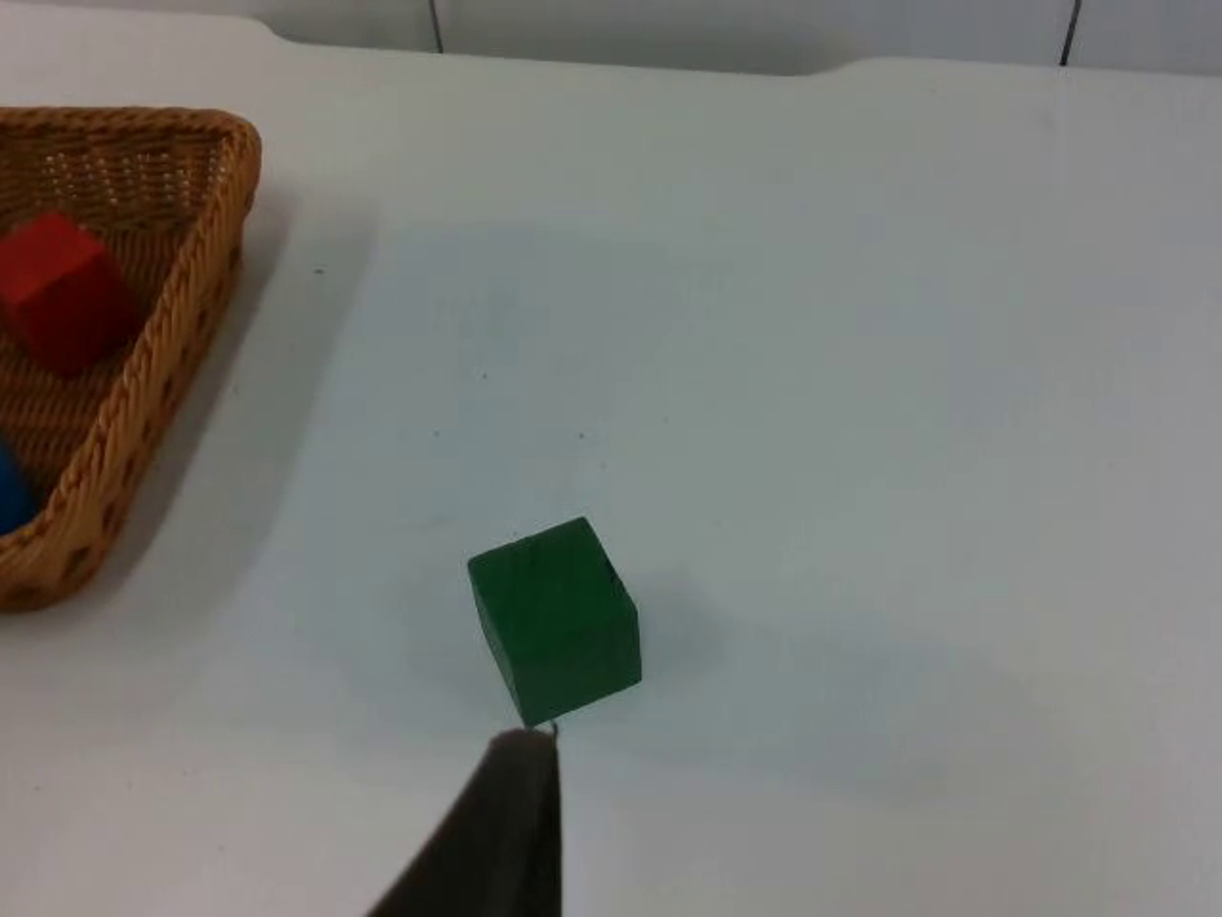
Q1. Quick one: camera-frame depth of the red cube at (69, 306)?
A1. 53.8 cm

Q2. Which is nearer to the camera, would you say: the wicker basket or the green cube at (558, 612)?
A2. the green cube

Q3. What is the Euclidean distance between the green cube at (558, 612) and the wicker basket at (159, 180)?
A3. 36.4 cm

